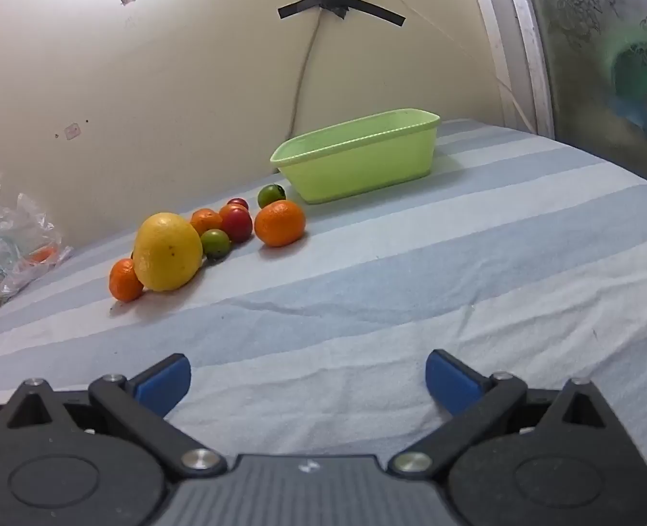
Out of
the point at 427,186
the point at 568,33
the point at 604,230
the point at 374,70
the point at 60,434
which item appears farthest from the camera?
the point at 374,70

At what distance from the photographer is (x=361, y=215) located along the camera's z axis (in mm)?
304

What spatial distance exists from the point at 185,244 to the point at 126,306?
8.9cm

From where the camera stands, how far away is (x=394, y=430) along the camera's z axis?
0.131 m

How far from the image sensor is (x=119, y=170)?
0.568 metres

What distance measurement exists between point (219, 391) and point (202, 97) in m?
0.513

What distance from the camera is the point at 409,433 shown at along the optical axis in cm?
12.7

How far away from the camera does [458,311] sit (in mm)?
175

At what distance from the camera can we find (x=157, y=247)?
0.264 meters

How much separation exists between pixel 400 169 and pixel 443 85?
33.4 cm

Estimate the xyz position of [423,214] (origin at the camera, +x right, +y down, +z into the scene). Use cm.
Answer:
(7.8, -3.8, 27.4)

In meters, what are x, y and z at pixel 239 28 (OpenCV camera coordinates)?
(-0.130, -0.379, 0.477)

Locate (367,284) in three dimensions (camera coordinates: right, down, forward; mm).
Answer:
(27, 13, 218)

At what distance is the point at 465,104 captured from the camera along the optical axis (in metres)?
0.564

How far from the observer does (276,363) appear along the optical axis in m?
0.181

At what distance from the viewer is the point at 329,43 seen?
503 mm

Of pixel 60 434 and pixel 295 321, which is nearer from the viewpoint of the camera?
pixel 60 434

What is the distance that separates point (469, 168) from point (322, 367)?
264 mm

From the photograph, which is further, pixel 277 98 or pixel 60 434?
pixel 277 98

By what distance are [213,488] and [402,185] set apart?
0.328 m

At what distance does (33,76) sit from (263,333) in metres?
0.699

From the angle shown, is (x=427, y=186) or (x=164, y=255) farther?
(x=427, y=186)

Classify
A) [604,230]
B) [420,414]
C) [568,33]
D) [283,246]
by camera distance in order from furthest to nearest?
[568,33] → [283,246] → [604,230] → [420,414]
